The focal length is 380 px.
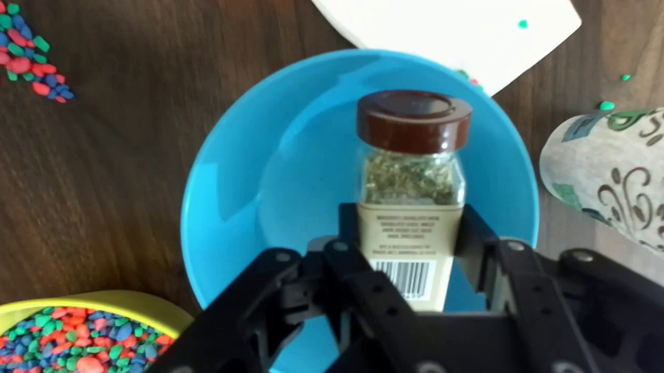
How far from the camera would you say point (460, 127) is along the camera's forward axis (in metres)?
0.138

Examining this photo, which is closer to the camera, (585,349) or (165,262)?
(585,349)

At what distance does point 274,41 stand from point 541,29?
16.9cm

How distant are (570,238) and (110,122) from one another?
0.325 metres

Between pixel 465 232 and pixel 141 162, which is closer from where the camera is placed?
pixel 465 232

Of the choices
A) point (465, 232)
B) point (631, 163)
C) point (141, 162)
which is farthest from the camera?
point (141, 162)

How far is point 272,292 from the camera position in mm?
103

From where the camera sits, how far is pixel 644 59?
0.257m

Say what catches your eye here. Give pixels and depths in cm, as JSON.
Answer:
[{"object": "cream label", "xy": [411, 233], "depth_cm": 14.8}]

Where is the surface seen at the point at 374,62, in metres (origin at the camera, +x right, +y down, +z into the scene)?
(0.019, -0.059, 0.178)

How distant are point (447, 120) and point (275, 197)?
13.9 cm

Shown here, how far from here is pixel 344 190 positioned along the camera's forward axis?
0.816 feet

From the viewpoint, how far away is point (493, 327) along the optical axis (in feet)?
0.300

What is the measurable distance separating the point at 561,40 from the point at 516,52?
3.1cm

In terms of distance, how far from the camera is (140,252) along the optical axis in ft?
0.809

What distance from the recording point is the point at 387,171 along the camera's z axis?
0.468ft

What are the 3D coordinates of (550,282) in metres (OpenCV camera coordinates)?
(0.056, 0.025, 0.099)

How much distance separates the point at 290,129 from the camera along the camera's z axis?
0.770 feet
